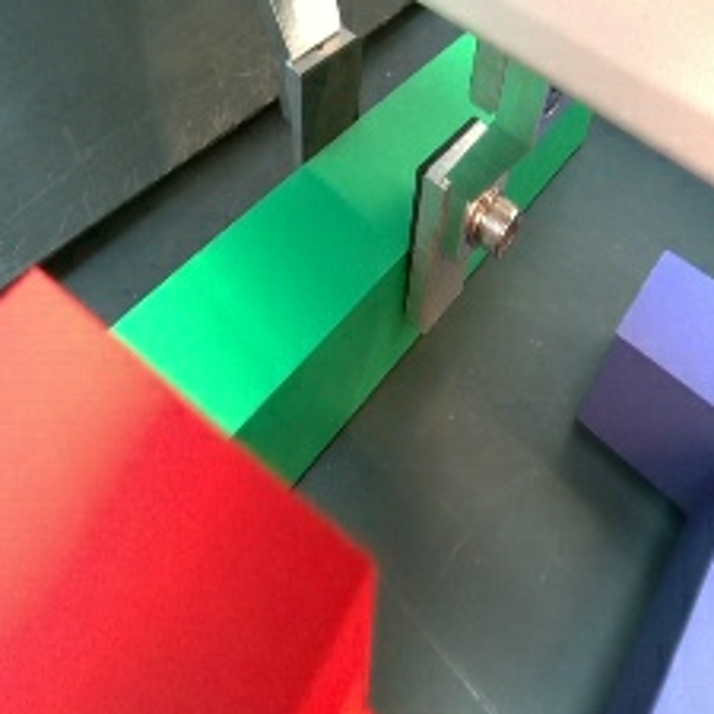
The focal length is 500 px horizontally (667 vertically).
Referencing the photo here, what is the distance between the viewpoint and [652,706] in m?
0.087

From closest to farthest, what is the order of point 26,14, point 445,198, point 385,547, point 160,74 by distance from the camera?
point 445,198
point 385,547
point 26,14
point 160,74

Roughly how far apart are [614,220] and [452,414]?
0.093 metres

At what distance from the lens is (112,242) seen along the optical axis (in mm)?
179

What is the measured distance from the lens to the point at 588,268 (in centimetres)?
17.4

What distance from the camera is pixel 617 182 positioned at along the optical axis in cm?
19.5

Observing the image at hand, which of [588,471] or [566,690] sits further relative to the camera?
[588,471]

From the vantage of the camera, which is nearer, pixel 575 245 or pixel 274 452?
pixel 274 452

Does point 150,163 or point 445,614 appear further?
point 150,163

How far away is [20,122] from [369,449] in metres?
0.137

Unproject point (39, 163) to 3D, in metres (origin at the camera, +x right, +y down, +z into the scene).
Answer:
(-0.105, -0.048, 0.159)

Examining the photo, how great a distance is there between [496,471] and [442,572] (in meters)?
0.027

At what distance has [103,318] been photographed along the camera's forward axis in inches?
6.40

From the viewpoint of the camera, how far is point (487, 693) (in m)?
0.114

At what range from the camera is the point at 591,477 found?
0.138 meters

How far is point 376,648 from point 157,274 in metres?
0.118

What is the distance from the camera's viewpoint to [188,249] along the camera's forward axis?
17.7 cm

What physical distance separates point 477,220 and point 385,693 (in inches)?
3.26

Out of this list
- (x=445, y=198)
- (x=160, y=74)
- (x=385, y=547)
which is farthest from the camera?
(x=160, y=74)

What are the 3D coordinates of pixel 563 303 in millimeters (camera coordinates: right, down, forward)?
(69, -14, 167)

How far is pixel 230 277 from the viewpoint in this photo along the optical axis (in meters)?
0.115

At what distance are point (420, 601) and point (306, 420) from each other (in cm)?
4.3

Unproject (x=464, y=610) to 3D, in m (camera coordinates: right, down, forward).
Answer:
(0.026, 0.046, 0.122)
